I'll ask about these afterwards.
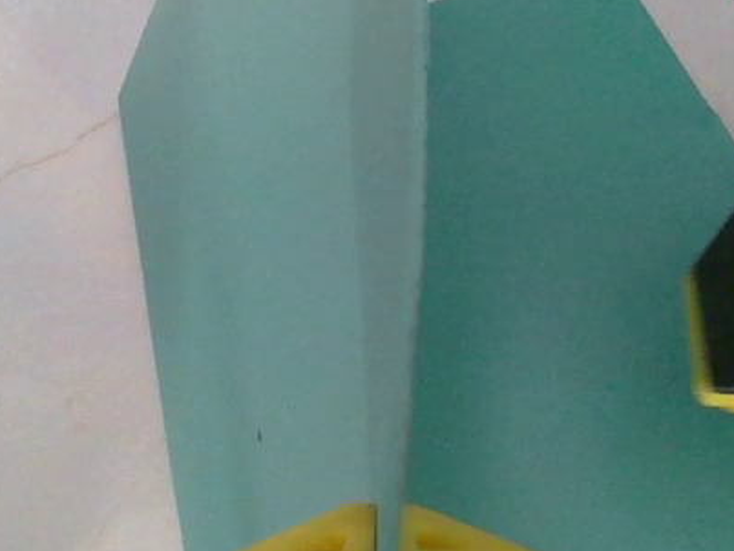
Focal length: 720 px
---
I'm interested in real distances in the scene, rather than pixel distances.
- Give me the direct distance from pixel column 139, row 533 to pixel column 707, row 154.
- ~27.0 centimeters
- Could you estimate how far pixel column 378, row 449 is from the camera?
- ~25.8 centimeters
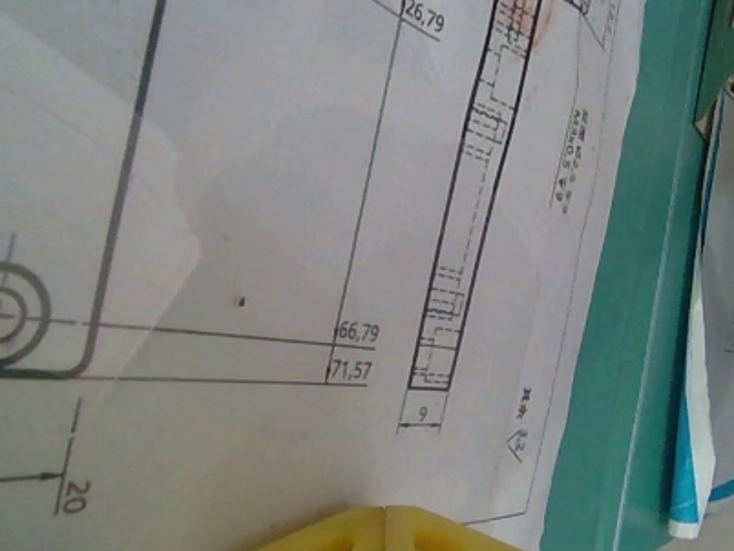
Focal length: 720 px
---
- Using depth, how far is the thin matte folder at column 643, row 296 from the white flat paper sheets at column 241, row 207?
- ~10.9 centimeters
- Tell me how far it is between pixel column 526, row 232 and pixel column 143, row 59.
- ~7.0 centimeters
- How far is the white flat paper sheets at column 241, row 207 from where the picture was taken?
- ~7.2 centimeters
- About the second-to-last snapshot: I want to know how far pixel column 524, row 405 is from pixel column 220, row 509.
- ~11.8 centimeters
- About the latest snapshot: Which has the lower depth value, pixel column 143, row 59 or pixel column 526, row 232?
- pixel column 143, row 59
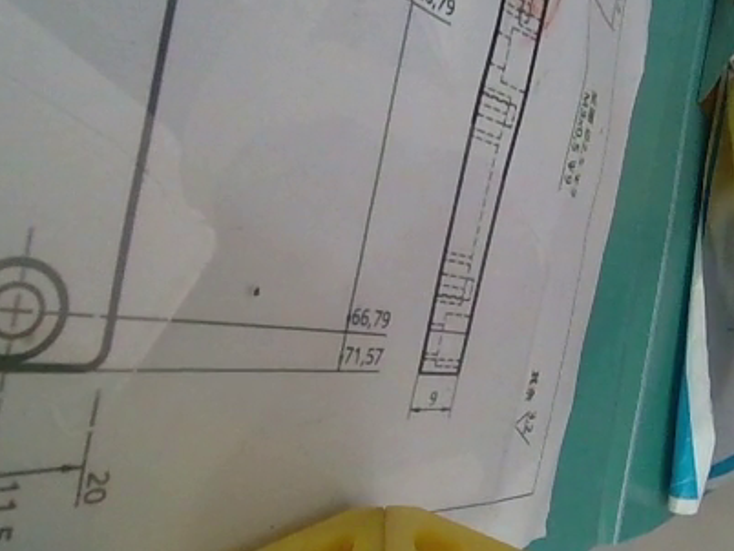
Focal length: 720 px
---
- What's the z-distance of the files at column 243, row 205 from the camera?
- ~7.2 centimeters
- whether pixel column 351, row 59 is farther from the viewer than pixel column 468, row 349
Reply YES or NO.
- NO
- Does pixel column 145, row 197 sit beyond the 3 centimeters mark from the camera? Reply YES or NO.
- YES
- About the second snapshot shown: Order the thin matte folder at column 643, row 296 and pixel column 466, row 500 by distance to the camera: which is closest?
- pixel column 466, row 500
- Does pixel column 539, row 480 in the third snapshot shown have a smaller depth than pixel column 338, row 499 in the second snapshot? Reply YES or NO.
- NO
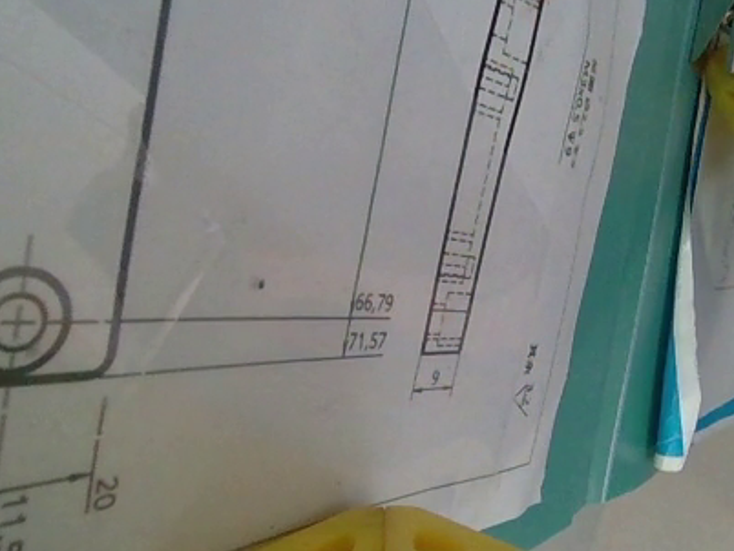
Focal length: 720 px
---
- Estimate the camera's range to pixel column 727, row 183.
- ~18.0 centimeters
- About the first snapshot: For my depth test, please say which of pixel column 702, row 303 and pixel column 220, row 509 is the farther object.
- pixel column 220, row 509
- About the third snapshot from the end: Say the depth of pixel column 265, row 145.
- ~7.3 centimeters
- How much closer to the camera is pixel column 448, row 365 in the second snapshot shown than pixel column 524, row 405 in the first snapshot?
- 15.8 centimeters
